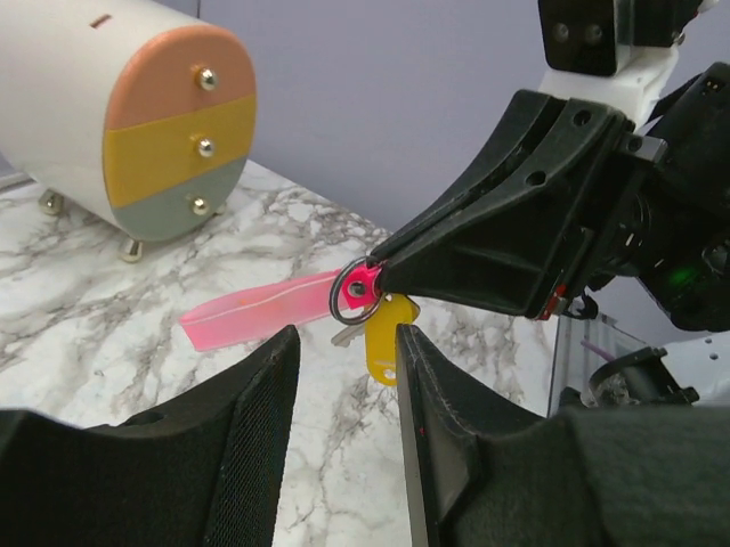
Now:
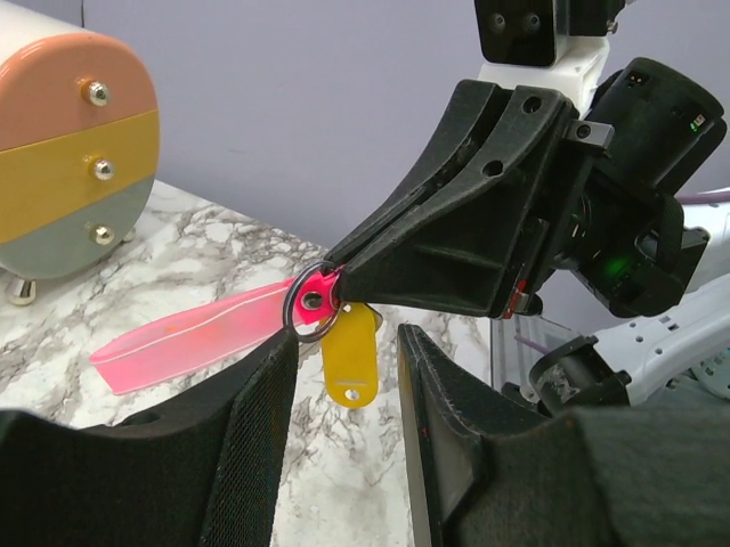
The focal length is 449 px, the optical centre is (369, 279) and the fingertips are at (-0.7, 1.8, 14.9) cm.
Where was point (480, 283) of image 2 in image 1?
[519, 284]
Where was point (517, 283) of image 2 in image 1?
[555, 287]
